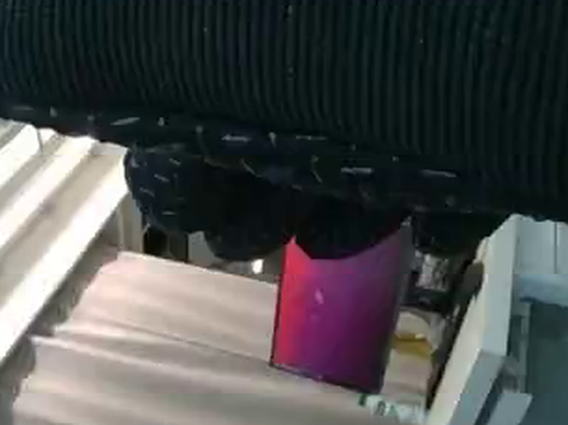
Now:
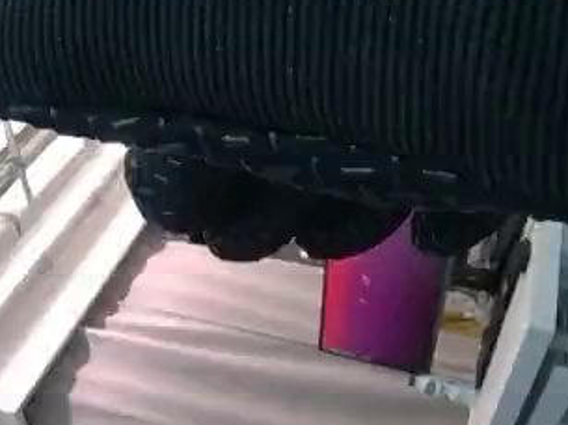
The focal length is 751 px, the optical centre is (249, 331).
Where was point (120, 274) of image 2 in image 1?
[71, 283]
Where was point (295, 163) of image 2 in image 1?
on the gripper
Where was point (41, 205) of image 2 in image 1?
out of view
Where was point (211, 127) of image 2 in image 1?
on the gripper
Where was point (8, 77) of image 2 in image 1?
on the gripper
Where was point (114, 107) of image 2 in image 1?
on the gripper
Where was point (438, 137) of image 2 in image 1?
on the gripper
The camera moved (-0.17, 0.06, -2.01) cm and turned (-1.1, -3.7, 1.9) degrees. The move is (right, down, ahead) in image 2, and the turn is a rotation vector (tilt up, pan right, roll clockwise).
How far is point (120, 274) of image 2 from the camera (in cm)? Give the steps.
Match in image 1: (71, 283)
Lens distortion: small
With the camera's turn undone = (71, 283) rotated by (1.1, 3.7, -1.9) degrees = (120, 274)
Disparity in x = 120 - 120 = 0 px, too small to triangulate
Estimated depth: about 255.8 cm
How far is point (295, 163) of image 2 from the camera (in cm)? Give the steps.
Match in image 1: it moves with the camera, so can't triangulate
Estimated depth: about 9.2 cm
